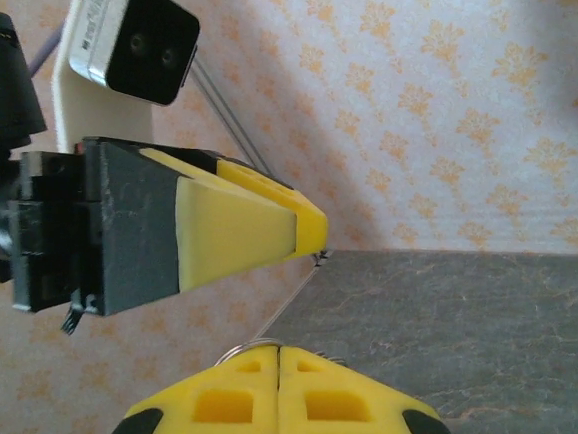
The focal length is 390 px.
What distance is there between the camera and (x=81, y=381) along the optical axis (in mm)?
699

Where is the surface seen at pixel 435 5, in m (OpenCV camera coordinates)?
(0.177, -0.256, 0.473)

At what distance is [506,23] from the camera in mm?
438

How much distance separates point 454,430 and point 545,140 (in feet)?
1.20

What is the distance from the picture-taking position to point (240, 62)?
766mm

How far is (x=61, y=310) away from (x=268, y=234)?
70.5 cm

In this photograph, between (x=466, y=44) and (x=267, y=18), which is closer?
(x=466, y=44)

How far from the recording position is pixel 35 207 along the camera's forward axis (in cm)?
13.2

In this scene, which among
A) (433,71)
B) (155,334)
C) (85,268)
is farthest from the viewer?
(155,334)

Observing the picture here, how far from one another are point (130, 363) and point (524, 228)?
28.82 inches

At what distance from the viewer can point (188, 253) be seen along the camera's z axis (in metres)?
0.12

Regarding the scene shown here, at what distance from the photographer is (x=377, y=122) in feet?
2.11

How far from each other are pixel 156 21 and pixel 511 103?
475 millimetres

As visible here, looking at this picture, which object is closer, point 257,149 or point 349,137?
point 349,137

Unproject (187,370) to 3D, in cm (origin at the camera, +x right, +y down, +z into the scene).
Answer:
(-21.4, 32.4, 81.6)

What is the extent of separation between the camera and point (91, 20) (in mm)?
143

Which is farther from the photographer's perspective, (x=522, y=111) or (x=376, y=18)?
(x=376, y=18)

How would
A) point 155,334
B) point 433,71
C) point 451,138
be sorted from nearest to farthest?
point 433,71 → point 451,138 → point 155,334

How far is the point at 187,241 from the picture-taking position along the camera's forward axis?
0.12m

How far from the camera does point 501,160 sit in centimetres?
54.4

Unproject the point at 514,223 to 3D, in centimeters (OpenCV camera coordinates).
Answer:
(34.1, 1.0, 59.4)

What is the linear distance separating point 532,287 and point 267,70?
56.4 centimetres

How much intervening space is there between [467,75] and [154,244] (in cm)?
50.4
